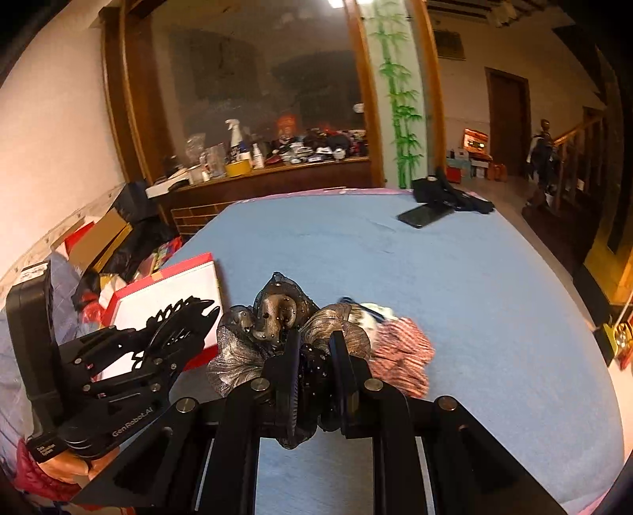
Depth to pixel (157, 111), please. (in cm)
about 100.7 cm
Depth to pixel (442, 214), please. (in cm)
about 53.6 cm
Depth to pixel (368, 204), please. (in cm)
about 65.1 cm
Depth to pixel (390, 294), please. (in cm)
about 35.2 cm
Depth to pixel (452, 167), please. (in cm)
about 308.7 cm
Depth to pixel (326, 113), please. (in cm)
about 86.4 cm
